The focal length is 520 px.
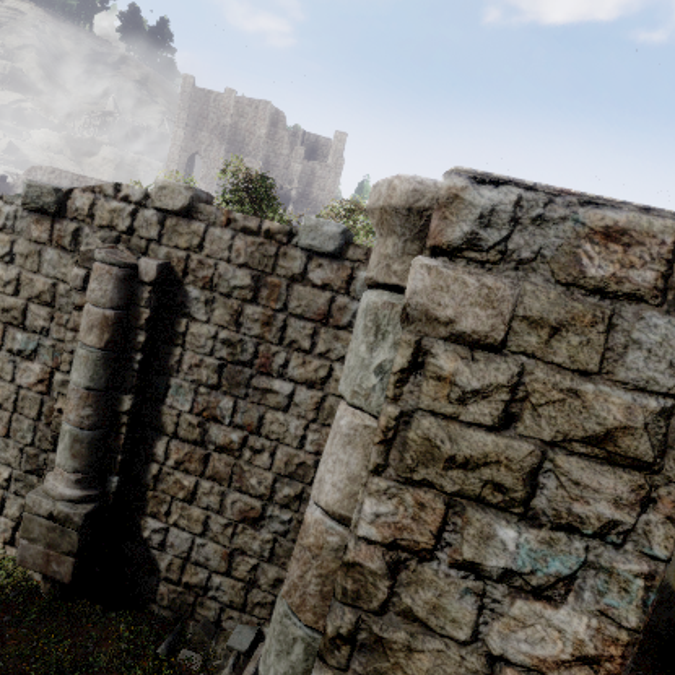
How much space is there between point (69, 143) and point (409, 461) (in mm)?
89735

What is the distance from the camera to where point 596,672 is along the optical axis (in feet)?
7.28

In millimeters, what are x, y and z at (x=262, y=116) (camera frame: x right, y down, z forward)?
(-9005, -26182, 62858)

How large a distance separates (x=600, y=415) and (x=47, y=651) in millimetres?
7805

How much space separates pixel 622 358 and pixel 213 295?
635cm

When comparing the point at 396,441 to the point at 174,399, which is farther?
the point at 174,399

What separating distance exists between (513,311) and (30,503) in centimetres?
809

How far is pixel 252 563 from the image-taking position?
793 centimetres

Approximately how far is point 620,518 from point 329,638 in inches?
55.5

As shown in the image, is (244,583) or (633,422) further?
(244,583)

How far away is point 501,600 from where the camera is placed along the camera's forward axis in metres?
2.27

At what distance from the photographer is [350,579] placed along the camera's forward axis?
2.37 meters

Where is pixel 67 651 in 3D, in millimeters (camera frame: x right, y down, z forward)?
(-3854, 4476, 7089)

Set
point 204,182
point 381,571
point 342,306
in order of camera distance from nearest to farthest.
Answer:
point 381,571 < point 342,306 < point 204,182

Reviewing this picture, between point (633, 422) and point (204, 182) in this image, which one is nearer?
point (633, 422)

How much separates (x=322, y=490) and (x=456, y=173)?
174cm

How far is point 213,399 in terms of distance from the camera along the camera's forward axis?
7.84 metres

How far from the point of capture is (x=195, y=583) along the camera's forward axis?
8133 mm

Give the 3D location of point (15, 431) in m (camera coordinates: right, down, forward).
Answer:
(-5.41, 1.59, 8.48)

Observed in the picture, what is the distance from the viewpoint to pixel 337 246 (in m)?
7.25

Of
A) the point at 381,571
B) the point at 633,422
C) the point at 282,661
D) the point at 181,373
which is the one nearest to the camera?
the point at 633,422

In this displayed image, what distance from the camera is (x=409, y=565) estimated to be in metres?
2.32

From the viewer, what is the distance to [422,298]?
2.20 metres
